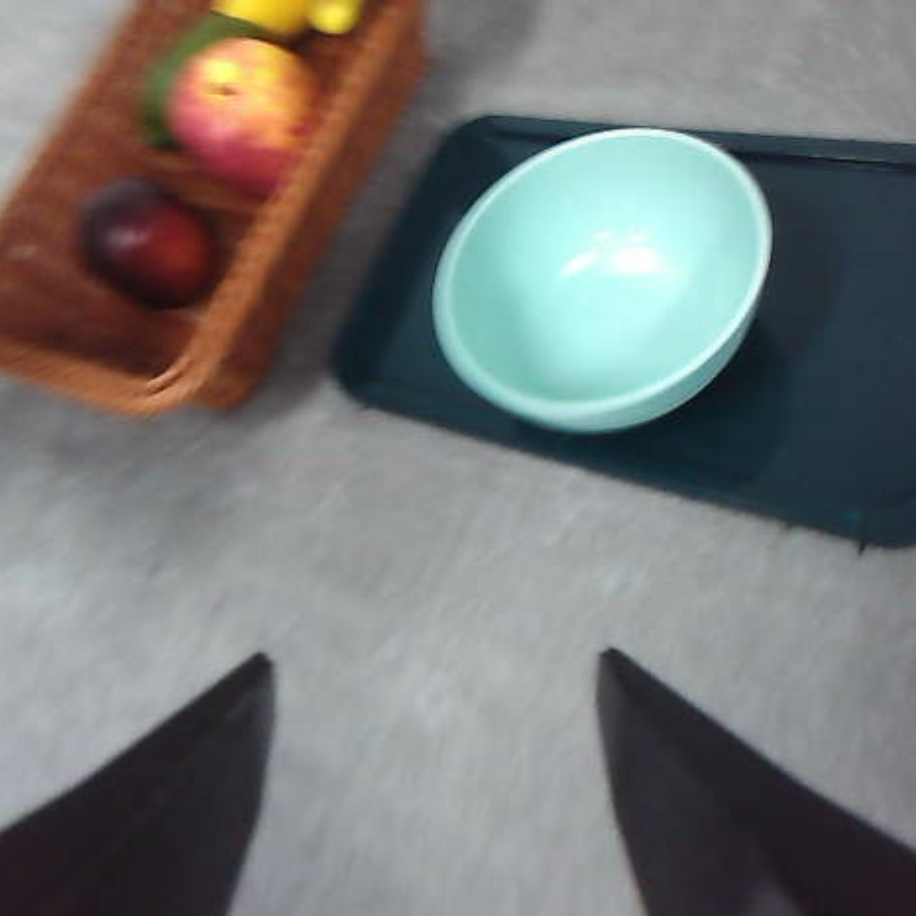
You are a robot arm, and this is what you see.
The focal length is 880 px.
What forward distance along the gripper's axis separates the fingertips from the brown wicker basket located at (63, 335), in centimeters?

Estimated 38.9 centimeters.

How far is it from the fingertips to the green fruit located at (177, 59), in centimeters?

43.9 centimeters away.

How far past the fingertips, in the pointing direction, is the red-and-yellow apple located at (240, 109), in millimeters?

355 millimeters more.

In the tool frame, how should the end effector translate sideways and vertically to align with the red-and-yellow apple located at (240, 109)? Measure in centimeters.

Shift 9.1 centimeters to the left and 7.9 centimeters up.

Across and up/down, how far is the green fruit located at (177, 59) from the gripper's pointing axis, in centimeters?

In the gripper's frame, pointing the fingers straight at the green fruit located at (177, 59) calls for a shift of 13.2 centimeters to the left and 10.3 centimeters up.

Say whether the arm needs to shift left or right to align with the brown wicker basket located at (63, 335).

Left, no doubt.

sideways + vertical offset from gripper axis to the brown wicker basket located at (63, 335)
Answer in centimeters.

In the gripper frame, pointing the fingers straight at the brown wicker basket located at (63, 335) calls for a shift of 20.6 centimeters to the left and 3.8 centimeters down.

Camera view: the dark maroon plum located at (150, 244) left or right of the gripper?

Left, judging by the image.

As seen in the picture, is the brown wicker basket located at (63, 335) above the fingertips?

Yes.

